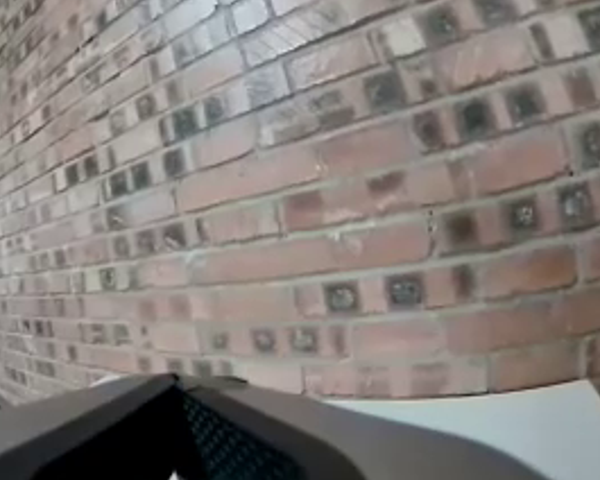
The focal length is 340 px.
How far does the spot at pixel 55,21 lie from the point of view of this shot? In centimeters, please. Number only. 59.2
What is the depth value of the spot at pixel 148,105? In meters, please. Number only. 0.537
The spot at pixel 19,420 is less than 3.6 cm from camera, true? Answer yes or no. no
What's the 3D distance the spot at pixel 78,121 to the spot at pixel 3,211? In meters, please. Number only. 0.458
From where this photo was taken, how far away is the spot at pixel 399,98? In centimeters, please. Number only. 42.4
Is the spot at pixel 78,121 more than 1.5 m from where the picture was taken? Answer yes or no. no
